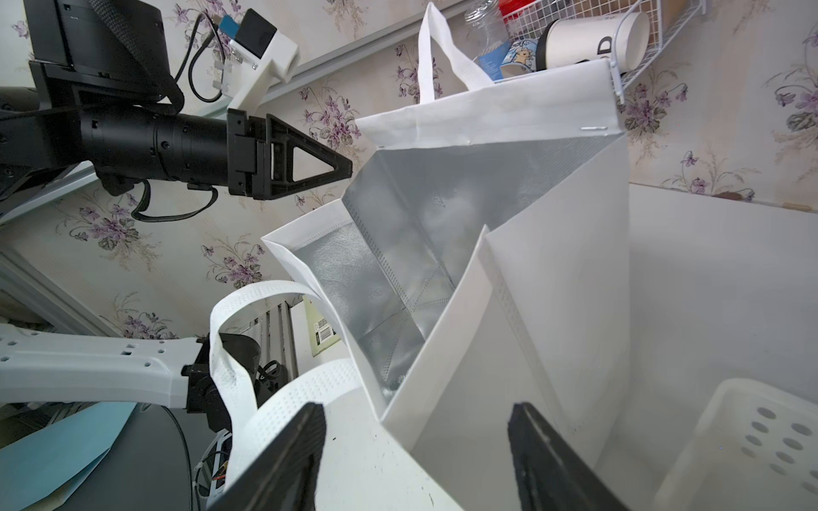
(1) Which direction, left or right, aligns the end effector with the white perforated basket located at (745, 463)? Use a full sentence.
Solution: In the photo, the white perforated basket located at (745, 463) is found to the right of the gripper.
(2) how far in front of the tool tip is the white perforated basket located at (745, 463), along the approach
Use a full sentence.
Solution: Depth-wise, along the approach, the white perforated basket located at (745, 463) lies in front of the fingers by 7.0 cm.
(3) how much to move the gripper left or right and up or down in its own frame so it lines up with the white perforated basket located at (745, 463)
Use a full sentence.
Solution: The alignment correction needed for the white perforated basket located at (745, 463) in the gripper's frame is 25.8 cm right and 14.8 cm down.
